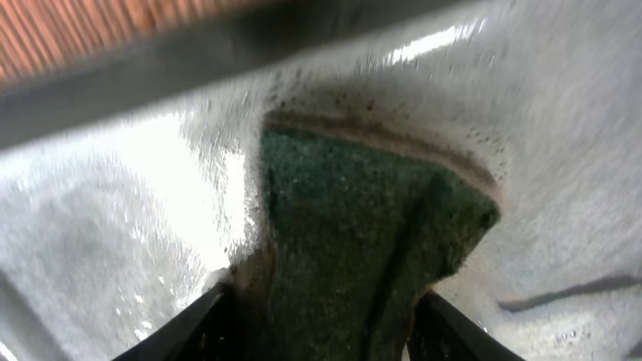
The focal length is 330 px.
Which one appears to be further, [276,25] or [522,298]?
[522,298]

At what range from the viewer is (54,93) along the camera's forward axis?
3.24 inches

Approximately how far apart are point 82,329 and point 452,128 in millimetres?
125

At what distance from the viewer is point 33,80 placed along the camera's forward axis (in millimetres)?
84

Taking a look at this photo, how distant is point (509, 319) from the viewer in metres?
0.097

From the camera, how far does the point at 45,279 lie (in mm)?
96

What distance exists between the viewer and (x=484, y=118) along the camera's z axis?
0.248ft

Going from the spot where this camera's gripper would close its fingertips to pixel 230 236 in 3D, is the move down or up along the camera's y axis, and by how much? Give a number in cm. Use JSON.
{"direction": "up", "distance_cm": 1.9}

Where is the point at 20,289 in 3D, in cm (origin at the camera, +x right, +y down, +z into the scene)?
(-9.1, 3.3, 9.8)

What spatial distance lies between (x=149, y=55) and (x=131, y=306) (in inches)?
2.90

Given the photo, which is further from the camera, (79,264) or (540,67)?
(79,264)

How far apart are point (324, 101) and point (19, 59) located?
8.0 cm

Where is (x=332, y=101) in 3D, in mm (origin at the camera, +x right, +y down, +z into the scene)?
(2, -18, 75)

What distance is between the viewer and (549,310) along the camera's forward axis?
9.6 centimetres

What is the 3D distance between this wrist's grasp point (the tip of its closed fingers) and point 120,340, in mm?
66

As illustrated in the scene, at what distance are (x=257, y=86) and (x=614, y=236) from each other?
10.2 cm

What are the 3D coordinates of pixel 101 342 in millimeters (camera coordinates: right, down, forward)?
(-71, 52, 104)

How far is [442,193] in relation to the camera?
0.077 metres

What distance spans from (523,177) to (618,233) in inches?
1.28

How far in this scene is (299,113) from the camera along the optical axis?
7.6cm

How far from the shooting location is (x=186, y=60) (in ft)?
0.253

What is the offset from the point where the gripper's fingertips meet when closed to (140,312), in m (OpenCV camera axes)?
(-0.055, 0.007, 0.004)

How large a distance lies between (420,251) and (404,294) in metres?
0.012

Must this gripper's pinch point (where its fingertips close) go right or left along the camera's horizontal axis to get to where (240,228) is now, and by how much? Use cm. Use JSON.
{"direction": "left", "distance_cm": 2.0}
